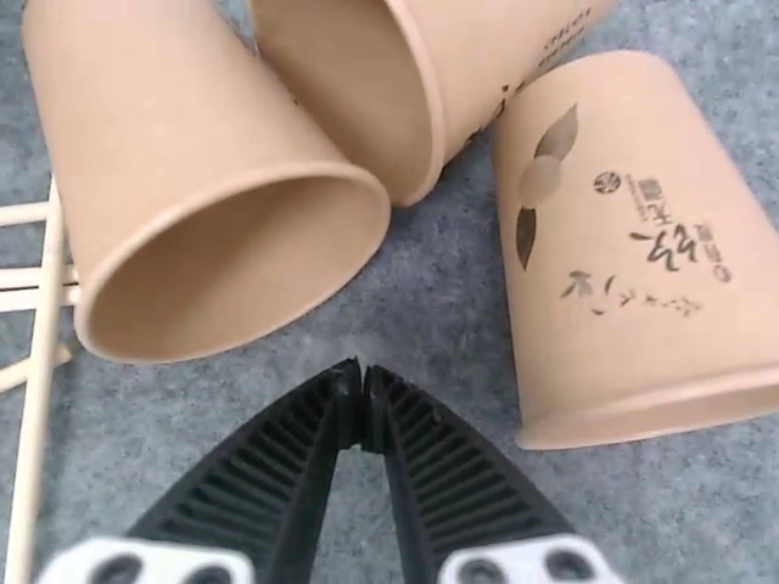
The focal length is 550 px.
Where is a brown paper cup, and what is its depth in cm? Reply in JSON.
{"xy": [642, 243], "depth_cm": 11.0}
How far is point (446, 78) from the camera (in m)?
0.115
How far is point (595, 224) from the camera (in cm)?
11.6
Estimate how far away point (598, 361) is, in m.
0.106
